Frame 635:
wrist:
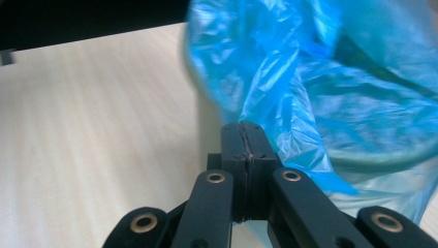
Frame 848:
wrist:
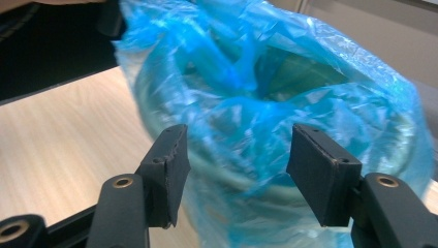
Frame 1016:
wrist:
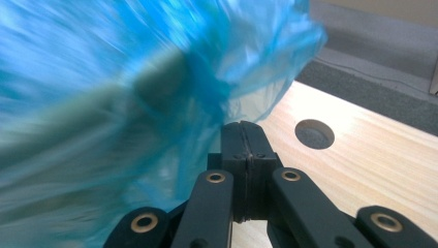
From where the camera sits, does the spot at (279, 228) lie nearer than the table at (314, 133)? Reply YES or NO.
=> YES.
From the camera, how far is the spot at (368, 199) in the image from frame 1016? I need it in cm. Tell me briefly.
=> Close to 23.8 cm.
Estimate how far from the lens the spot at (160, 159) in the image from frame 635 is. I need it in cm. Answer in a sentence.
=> It's 32.7 cm away.
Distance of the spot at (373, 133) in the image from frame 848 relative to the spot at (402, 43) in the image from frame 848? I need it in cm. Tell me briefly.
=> Just about 144.9 cm.
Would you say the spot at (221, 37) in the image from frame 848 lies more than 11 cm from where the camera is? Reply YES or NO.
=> YES.
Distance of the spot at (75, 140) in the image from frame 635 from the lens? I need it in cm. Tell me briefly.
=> Estimated at 32.9 cm.
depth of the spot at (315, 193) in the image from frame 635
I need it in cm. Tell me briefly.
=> Somewhere near 6.2 cm.
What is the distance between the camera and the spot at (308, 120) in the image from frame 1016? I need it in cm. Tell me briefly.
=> Approximately 31.0 cm.
